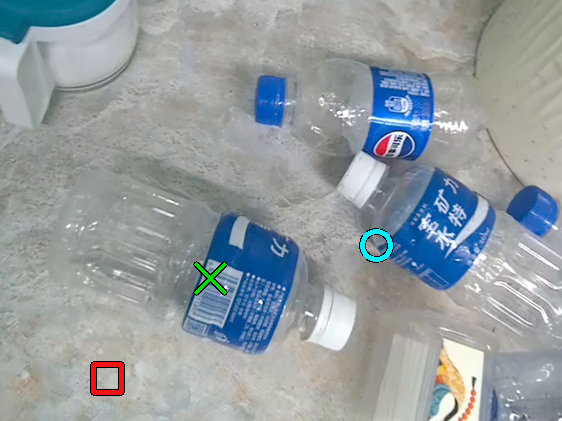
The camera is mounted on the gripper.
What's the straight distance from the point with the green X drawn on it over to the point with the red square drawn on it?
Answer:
3.6 inches
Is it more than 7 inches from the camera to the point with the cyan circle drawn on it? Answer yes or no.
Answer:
yes
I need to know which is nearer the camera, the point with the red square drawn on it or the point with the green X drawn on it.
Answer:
the point with the green X drawn on it
